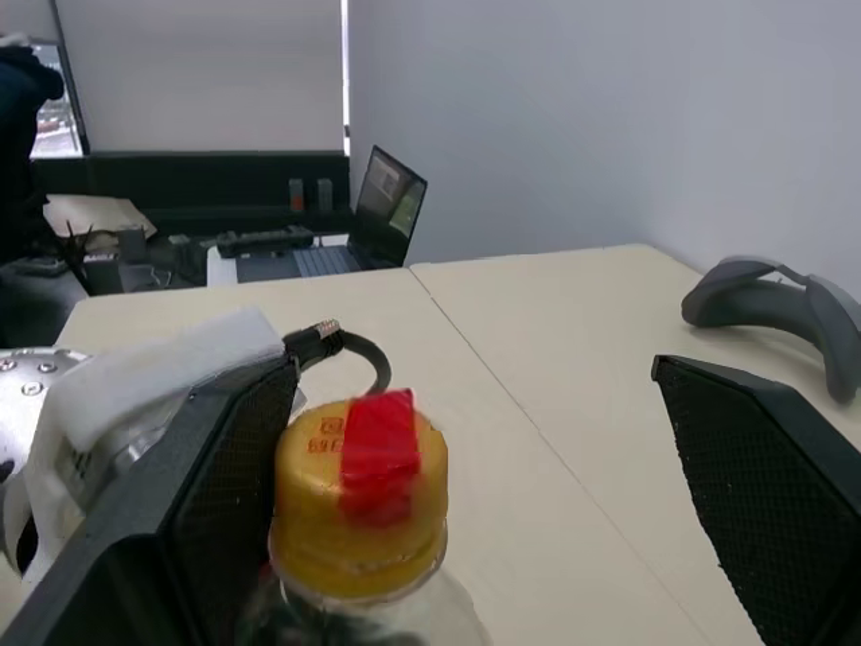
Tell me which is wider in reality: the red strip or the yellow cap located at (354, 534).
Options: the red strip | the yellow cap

the yellow cap

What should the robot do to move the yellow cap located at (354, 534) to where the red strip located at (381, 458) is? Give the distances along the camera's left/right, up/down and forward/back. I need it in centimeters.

0.4 centimetres right; 1.0 centimetres up; 0.5 centimetres forward.

